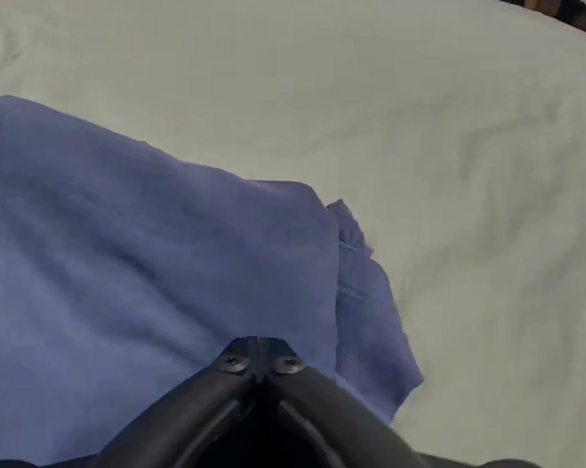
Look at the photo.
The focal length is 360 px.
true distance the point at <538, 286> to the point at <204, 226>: 17.2cm
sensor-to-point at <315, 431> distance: 7.3cm
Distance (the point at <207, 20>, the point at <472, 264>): 37.8cm
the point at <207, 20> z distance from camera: 36.7cm
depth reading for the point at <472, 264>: 17.5cm
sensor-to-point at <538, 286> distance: 16.8cm
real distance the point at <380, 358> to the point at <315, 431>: 6.6cm
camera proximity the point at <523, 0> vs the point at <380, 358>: the point at <380, 358>
